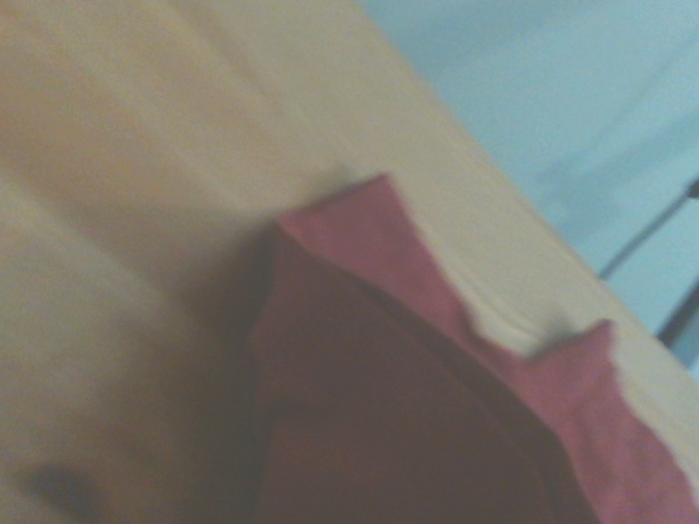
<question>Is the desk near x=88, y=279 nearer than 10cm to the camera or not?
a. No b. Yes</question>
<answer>a</answer>
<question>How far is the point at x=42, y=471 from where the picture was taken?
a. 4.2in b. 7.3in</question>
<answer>b</answer>
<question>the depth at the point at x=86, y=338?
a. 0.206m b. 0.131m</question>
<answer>a</answer>
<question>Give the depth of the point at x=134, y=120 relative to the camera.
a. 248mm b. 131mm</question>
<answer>a</answer>
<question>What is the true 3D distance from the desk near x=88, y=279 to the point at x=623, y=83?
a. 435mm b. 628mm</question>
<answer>b</answer>
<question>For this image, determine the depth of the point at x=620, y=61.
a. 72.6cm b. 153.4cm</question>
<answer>a</answer>
